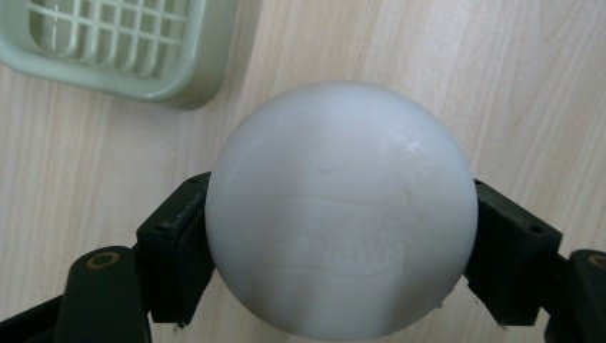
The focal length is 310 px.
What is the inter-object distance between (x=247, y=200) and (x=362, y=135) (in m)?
0.03

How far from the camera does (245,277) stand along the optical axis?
0.240ft

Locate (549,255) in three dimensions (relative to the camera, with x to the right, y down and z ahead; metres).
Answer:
(0.053, 0.018, 0.066)

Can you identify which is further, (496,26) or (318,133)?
(496,26)

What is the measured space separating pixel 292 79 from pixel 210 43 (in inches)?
1.63

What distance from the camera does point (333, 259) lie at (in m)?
0.07

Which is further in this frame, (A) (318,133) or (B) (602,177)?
(B) (602,177)

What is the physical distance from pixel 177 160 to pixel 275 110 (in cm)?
10.1

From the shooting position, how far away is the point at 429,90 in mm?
146

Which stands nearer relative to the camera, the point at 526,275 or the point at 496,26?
the point at 526,275

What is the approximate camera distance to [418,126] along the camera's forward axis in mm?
67

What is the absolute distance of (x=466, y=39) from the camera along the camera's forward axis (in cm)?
14.2

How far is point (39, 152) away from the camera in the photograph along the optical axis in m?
0.15

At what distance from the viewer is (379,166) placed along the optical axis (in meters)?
0.07

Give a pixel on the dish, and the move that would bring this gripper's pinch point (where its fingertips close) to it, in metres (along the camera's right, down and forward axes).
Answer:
(193, 79), offset (-0.051, -0.042, 0.003)

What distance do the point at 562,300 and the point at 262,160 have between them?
68 millimetres

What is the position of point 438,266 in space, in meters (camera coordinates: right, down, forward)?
(0.031, 0.022, 0.071)

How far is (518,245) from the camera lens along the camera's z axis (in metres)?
0.07
